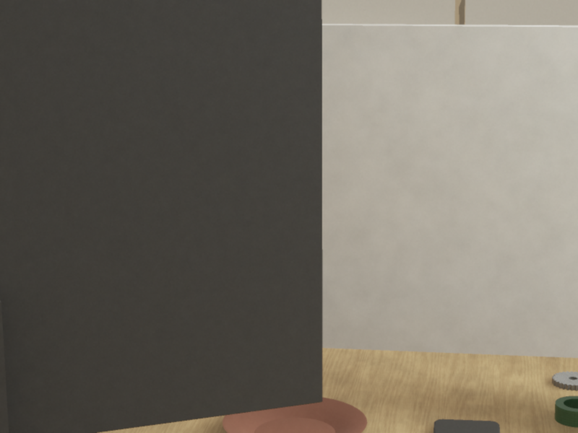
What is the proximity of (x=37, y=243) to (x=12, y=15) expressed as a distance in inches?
7.22

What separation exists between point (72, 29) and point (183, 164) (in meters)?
0.144

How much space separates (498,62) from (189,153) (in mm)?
956

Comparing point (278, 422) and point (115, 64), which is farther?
point (278, 422)

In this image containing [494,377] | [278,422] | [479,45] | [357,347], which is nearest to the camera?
[278,422]

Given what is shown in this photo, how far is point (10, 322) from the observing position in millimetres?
1137

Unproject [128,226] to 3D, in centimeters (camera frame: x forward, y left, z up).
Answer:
(115.3, 13.1, -0.9)

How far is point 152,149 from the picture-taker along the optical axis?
3.758 ft

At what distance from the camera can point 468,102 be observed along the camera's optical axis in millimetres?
2035

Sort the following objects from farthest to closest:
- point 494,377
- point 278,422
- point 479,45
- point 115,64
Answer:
1. point 479,45
2. point 494,377
3. point 278,422
4. point 115,64

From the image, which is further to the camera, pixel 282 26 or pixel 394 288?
pixel 394 288

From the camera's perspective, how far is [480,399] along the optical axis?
1665mm

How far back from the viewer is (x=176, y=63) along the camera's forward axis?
113.6 centimetres

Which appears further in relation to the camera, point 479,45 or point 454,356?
point 479,45

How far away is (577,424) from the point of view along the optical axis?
1.577m

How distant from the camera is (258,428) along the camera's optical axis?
5.157 feet

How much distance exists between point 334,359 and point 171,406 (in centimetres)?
62.9

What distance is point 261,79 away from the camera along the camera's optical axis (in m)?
1.163

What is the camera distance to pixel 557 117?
79.61 inches

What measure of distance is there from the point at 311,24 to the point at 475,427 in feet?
1.926

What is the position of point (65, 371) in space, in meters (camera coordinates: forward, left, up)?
(1.162, 0.185, -0.128)

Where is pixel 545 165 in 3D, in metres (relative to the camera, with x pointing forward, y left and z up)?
(2.041, -0.374, 0.074)

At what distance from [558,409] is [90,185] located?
2.282 ft
